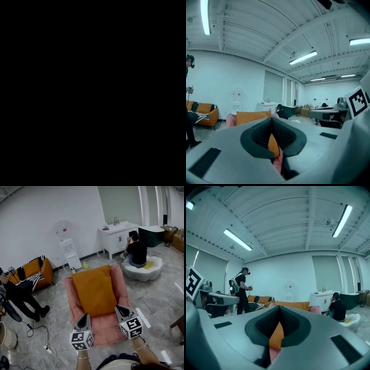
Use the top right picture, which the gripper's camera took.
dist the point at (x=289, y=109) to the cushion at (x=252, y=117):
2.94 m
true distance the point at (x=295, y=119) to the point at (x=319, y=77):
3.96 m
nearer to lens (the point at (x=319, y=76) / the cushion at (x=252, y=117)):
The cushion at (x=252, y=117)
the point at (x=295, y=119) depth (from camera):
2.96 m
